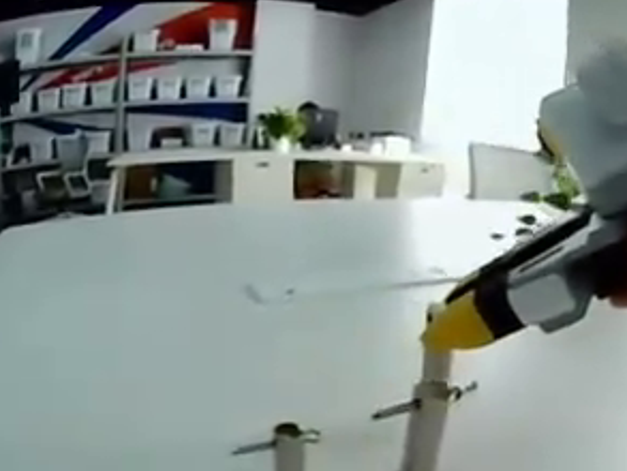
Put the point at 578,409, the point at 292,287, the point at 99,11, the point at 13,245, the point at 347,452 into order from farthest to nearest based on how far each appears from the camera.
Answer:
the point at 99,11
the point at 13,245
the point at 292,287
the point at 578,409
the point at 347,452

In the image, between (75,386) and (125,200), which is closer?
(75,386)

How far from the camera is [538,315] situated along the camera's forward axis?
0.20 m

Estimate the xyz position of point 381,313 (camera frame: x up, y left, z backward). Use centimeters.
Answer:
(-8.0, -7.0, -45.8)

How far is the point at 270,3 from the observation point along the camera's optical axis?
511.9 centimetres

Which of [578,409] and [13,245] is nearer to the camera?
[578,409]

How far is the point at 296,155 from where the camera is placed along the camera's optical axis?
3.06 meters

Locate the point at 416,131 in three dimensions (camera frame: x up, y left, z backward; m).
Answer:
(1.091, -1.027, -4.517)

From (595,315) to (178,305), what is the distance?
492 mm

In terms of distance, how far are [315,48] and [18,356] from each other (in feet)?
18.47

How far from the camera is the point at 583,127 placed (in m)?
0.18

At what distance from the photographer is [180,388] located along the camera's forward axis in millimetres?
310

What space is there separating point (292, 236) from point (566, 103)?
0.61m

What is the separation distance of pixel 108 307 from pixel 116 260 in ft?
0.60

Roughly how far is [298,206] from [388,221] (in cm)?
22.2

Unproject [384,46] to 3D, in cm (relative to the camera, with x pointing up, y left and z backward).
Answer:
(230.0, -78.3, -507.5)

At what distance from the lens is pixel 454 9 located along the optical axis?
3.89 m

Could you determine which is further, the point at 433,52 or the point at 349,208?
the point at 433,52

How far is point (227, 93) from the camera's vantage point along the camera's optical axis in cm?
499.4

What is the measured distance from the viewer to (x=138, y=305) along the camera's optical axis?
18.11 inches

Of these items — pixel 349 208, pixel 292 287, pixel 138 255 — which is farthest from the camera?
pixel 349 208

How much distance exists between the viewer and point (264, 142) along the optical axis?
11.700ft

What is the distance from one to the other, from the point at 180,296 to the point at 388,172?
10.112 ft
